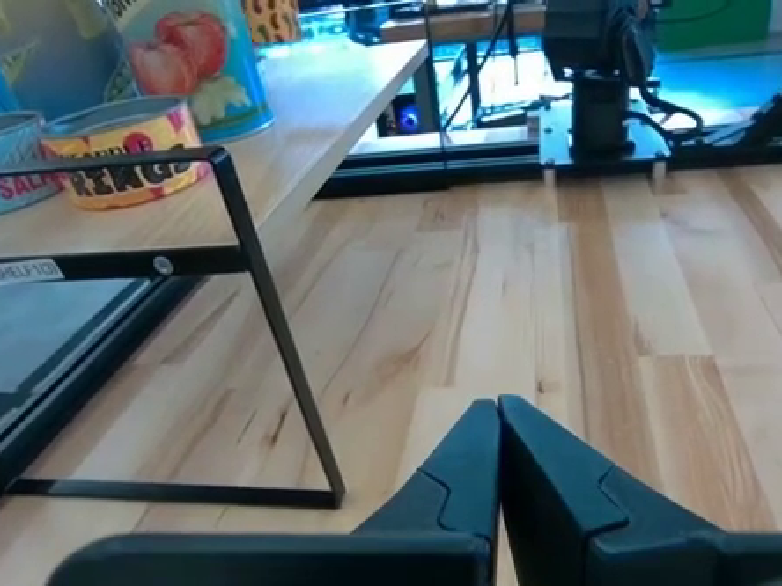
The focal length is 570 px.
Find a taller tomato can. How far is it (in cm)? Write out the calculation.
Pixel: (191, 51)
Opposite edges: (137, 80), (251, 42)
Size in the image = √((251 − 137)² + (80 − 42)²) = 120 px
Physical size ≈ 6.2 cm
Distance from the camera = focal length × physical size ÷ size in the image = 570 × 6.2 ÷ 120 = 29.4 cm
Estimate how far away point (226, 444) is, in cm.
33.0
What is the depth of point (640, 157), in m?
0.550
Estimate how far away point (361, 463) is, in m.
0.306
